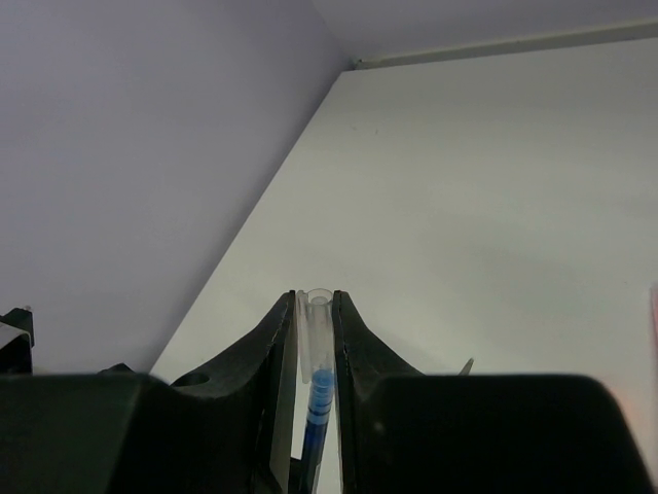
Taking depth into account, what's the distance between pixel (326,75) and pixel (344,105), in meters?
0.106 m
Depth to pixel (151,59), please. [meters]
0.579 m
Can you tell how far pixel (326,75) is from the camera, in meters?
0.771 m
whether pixel (311,466) is farther from the viewer than pixel (472,259)
(yes/no)
no
